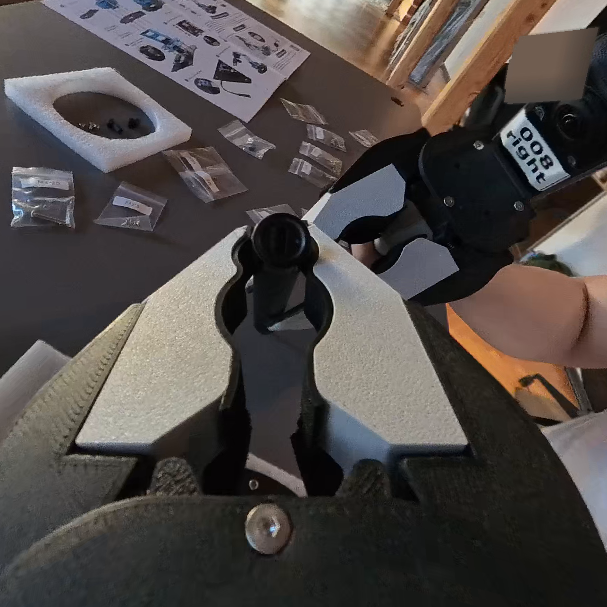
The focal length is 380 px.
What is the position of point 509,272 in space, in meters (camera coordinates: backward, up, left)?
(-0.365, 0.033, -0.189)

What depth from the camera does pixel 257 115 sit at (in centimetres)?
48.3

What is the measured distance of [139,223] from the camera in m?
0.290

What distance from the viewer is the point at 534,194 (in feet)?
0.692

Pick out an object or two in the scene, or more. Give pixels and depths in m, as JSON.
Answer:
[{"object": "printed sheet", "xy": [180, 35], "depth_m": 0.494}, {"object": "white foam tray", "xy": [101, 153], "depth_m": 0.294}]

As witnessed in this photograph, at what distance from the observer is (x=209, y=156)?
0.379 m

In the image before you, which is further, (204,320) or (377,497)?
(204,320)

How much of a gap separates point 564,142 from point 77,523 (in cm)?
21.2

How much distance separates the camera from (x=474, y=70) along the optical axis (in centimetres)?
234.8

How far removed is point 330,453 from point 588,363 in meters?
0.443

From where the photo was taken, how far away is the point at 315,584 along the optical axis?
0.162 feet

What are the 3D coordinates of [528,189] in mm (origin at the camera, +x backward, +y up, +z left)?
(-212, 65, -123)

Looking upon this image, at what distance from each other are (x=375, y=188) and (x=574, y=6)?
595.4 cm

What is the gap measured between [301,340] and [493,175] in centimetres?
17.2

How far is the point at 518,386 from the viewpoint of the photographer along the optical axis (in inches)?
88.83

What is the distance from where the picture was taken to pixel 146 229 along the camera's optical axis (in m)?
0.289
